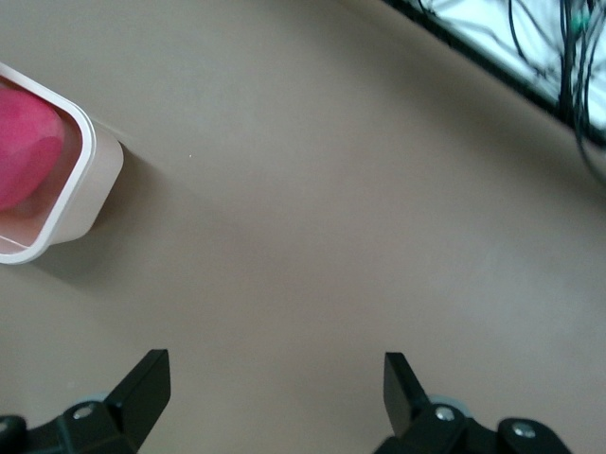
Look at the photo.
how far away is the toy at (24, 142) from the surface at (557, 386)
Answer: 91.4 cm
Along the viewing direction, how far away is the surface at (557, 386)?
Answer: 62.0 cm
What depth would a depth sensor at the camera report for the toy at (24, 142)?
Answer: 50.1 cm
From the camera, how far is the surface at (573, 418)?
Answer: 62.2 cm
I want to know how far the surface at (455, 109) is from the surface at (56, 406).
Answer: 85.6 cm
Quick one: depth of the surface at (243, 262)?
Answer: 62.0 cm
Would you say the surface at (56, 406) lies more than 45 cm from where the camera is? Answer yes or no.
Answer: yes
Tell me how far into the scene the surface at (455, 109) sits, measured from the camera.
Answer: 60.5 cm
